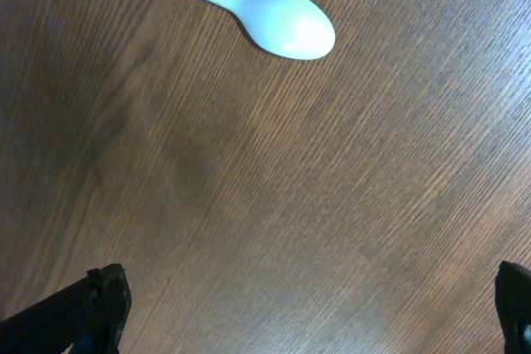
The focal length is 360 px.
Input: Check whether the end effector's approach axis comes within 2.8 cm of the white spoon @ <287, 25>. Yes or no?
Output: No
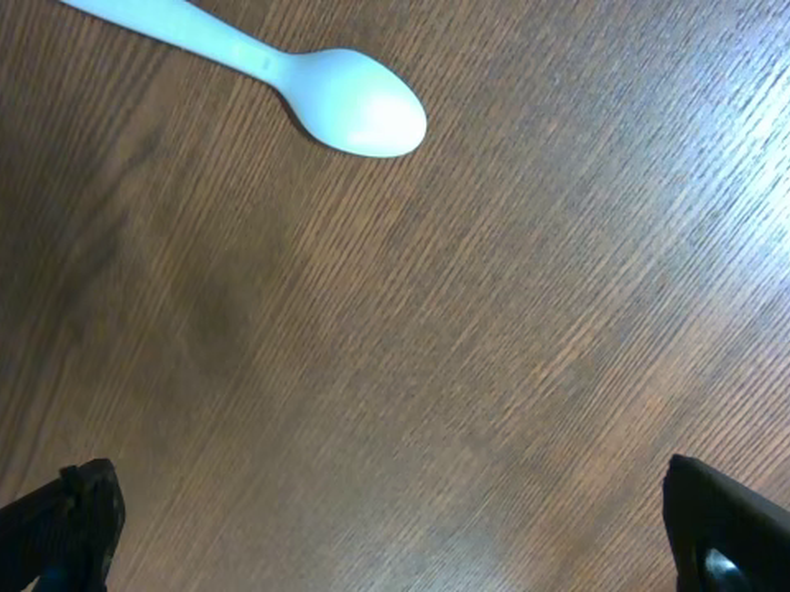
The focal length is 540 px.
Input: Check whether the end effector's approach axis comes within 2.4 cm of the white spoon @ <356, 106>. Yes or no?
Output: No
